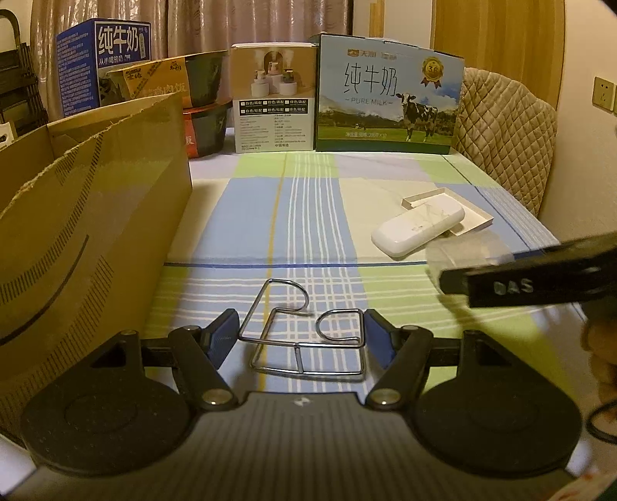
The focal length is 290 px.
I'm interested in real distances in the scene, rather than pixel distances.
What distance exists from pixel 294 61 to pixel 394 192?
249 mm

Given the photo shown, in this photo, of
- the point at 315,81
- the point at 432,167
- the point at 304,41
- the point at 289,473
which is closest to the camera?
the point at 289,473

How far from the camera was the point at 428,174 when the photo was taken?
410 millimetres

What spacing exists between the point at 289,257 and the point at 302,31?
129.0 cm

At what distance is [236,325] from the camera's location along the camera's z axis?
0.133 meters

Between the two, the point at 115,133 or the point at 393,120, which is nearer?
the point at 115,133

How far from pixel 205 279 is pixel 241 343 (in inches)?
2.81

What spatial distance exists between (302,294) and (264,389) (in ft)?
0.269

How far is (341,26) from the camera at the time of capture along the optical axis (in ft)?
3.493

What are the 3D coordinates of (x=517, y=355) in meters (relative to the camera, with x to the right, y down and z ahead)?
(0.162, 0.083, 0.159)

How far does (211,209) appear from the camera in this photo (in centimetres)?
31.2

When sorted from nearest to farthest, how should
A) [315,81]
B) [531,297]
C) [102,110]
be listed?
[531,297]
[102,110]
[315,81]

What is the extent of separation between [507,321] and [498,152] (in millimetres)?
588

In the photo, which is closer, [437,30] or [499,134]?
[437,30]

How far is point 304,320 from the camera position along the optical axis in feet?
0.643

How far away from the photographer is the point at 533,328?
0.578 feet

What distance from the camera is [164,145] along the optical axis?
0.231 metres

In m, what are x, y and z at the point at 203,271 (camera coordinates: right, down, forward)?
(-0.084, 0.023, 0.233)

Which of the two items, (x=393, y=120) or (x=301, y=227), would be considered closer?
(x=301, y=227)

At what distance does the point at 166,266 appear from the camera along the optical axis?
23.6 centimetres

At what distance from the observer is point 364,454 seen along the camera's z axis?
42 millimetres

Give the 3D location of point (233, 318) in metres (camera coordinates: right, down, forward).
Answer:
(-0.033, 0.035, 0.131)

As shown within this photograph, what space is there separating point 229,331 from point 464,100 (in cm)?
65.2
